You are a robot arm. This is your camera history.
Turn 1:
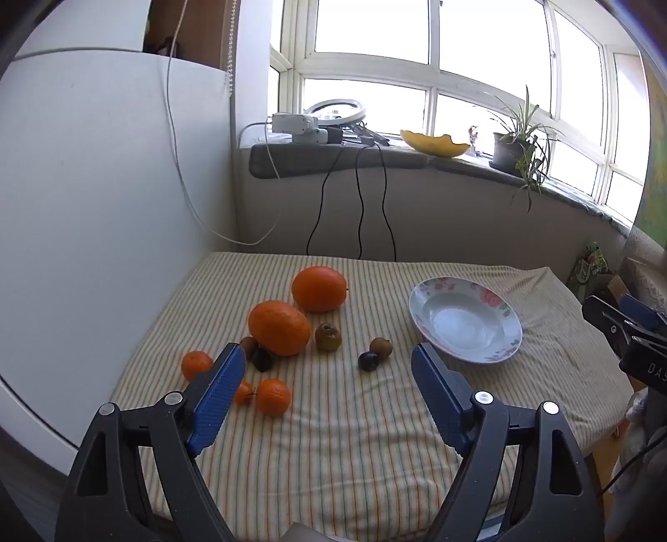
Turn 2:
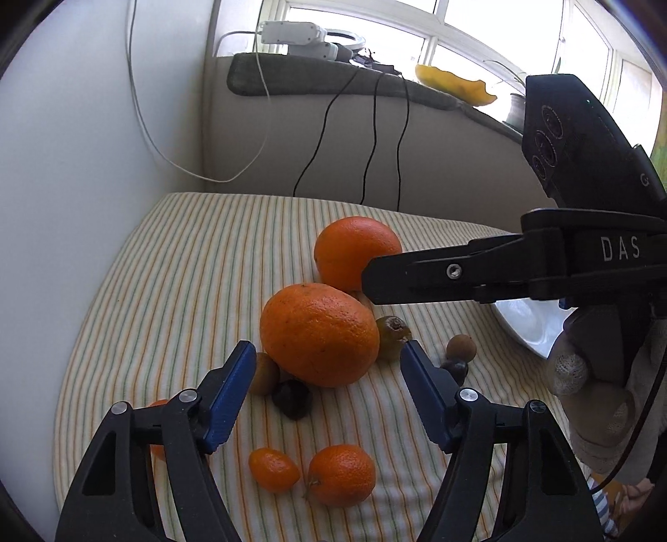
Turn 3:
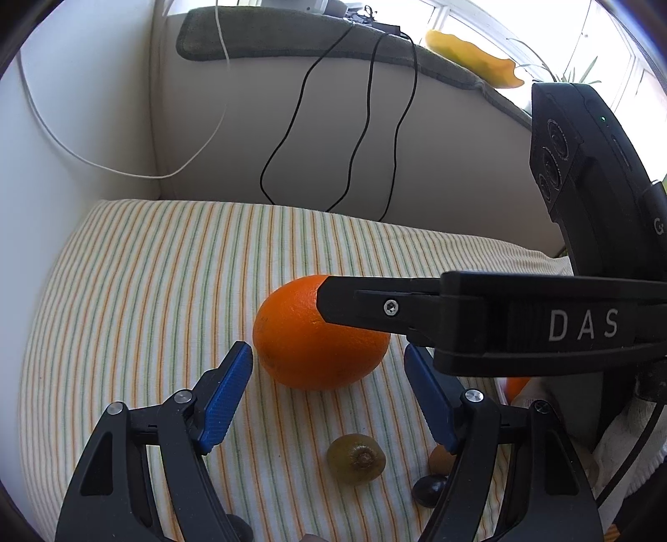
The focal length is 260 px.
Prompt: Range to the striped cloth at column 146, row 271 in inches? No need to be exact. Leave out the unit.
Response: 6

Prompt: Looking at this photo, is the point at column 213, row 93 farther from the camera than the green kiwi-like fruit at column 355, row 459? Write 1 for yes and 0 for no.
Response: 1

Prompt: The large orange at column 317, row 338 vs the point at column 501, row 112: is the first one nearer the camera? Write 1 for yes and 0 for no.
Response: 1

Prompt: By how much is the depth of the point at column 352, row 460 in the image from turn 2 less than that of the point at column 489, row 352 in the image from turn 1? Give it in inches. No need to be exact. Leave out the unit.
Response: 7

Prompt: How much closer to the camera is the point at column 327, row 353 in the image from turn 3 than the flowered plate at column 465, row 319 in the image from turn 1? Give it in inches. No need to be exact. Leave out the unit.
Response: 9

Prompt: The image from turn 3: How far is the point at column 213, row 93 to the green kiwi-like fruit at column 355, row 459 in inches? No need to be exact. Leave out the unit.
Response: 16

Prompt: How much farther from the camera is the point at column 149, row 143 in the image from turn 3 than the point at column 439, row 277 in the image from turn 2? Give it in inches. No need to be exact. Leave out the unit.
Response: 8

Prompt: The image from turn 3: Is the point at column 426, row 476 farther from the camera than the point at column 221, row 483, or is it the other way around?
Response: point at column 426, row 476

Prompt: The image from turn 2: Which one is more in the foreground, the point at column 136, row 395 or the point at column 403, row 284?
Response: point at column 403, row 284

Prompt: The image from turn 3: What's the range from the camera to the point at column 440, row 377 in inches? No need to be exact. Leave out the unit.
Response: 3

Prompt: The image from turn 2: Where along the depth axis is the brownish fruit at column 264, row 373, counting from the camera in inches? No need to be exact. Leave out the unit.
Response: 6

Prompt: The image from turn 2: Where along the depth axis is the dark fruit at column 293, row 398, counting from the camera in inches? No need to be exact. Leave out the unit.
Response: 5

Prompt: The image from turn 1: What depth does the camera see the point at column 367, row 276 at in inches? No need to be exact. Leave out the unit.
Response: 17

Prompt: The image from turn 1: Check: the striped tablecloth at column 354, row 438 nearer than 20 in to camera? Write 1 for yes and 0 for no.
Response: 1

